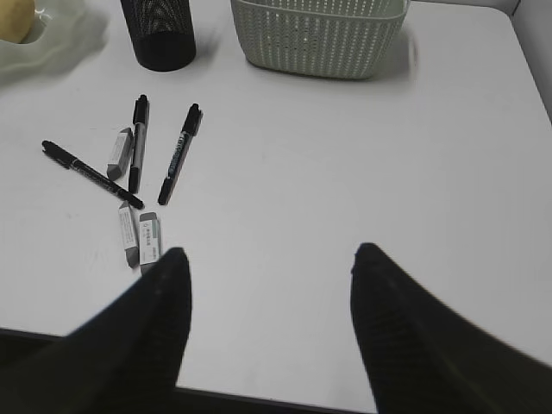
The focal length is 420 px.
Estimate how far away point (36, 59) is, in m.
0.501
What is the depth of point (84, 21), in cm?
55.1
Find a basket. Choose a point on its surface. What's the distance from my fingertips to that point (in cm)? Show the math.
Where the fingertips would meet: at (273, 280), depth ≈ 12.1 cm
Basket: at (315, 38), depth ≈ 45.6 cm
Ahead = object depth − fingertip depth = 45.6 − 12.1 = 33.5 cm
Right of the fingertips ≈ 4.1 cm
Down from the fingertips ≈ -19.0 cm
Distance = √(ahead² + right² + down²) = √(33.5² + 4.1² + (-19.0)²) = 38.7 cm
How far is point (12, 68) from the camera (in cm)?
49.5
